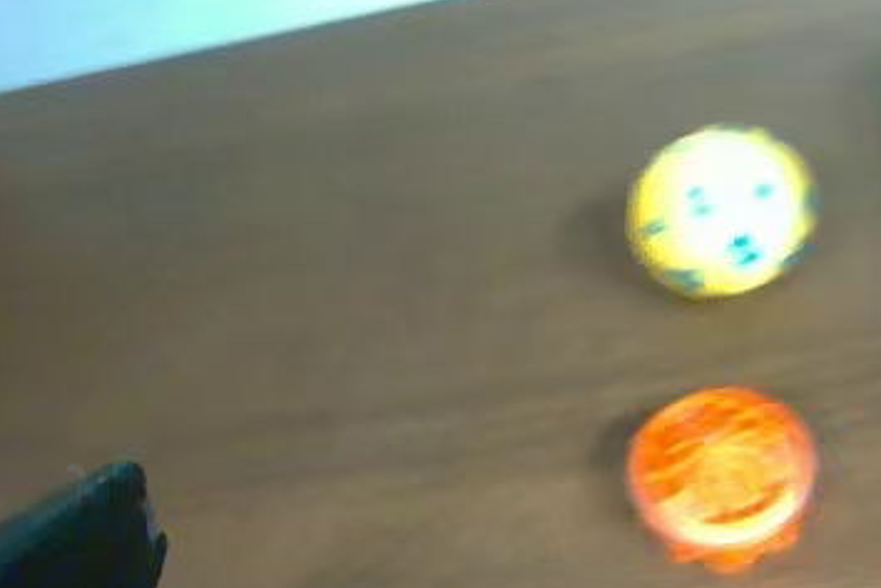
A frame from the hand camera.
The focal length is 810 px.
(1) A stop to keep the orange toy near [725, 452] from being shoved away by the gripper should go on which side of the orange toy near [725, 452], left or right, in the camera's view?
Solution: right
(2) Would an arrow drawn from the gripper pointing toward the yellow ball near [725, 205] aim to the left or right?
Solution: right
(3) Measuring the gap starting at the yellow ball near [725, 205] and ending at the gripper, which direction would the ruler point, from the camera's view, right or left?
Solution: left
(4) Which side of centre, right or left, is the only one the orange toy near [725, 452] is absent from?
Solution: left
